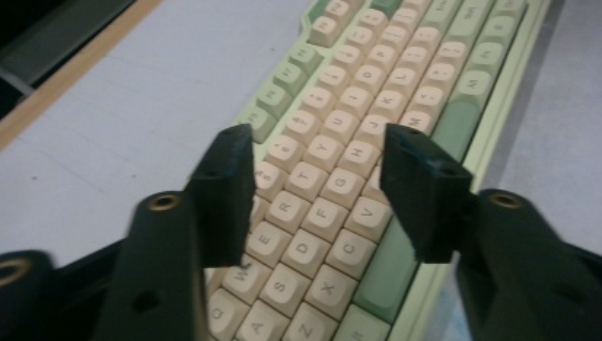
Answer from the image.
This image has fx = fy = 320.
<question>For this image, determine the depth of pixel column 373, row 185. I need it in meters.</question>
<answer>0.152 m</answer>
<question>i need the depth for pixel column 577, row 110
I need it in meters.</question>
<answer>0.176 m</answer>
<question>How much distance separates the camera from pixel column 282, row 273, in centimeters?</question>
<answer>14.1 cm</answer>
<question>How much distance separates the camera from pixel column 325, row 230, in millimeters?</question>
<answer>147 mm</answer>
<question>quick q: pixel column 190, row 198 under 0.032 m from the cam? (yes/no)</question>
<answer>no</answer>
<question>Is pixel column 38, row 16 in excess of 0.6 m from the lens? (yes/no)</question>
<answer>yes</answer>
